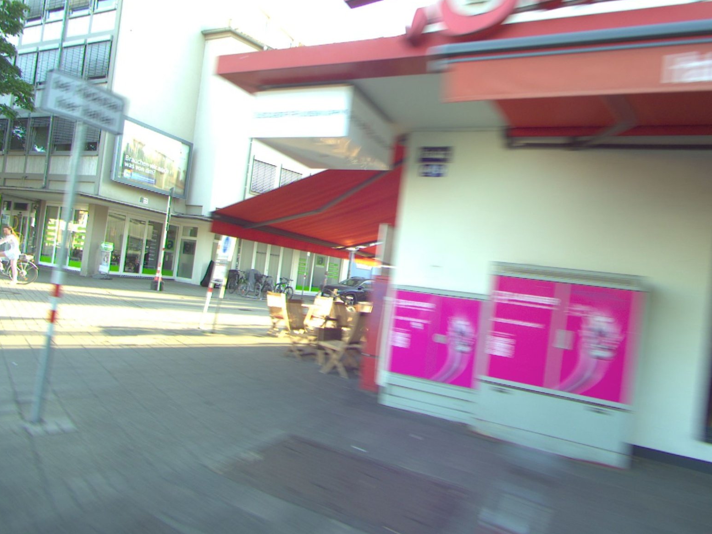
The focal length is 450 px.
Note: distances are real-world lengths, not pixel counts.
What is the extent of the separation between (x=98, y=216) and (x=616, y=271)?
20952 mm

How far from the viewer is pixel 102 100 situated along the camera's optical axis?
3842 millimetres

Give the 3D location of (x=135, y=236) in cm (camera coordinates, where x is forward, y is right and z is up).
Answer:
(2592, -1215, 157)

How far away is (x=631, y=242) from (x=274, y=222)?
5.40 meters

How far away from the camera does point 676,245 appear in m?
4.31

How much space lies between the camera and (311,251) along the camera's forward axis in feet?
33.4

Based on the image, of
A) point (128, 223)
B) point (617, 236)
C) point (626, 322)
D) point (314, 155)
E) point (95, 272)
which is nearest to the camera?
point (626, 322)

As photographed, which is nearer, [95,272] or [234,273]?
[95,272]

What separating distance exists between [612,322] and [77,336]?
25.5ft

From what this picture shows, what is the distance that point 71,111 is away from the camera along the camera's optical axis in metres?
3.68

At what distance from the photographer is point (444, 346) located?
4924 millimetres

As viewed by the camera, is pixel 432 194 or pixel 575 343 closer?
pixel 575 343

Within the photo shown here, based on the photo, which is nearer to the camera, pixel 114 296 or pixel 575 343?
pixel 575 343

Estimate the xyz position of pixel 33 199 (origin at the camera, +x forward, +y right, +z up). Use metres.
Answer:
(21.36, -14.42, 2.89)

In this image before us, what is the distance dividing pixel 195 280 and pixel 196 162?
19.3ft

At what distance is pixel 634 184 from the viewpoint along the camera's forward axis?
178 inches

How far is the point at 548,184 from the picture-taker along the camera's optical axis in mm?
4914

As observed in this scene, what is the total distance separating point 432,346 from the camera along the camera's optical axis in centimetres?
500

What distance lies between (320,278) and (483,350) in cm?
2341

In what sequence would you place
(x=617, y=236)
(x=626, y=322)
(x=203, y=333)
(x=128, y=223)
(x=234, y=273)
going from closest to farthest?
(x=626, y=322) → (x=617, y=236) → (x=203, y=333) → (x=128, y=223) → (x=234, y=273)

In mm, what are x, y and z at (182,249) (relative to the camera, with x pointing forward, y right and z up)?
(24380, -9028, 859)

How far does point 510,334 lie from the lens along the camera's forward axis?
448 cm

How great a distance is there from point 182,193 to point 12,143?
856cm
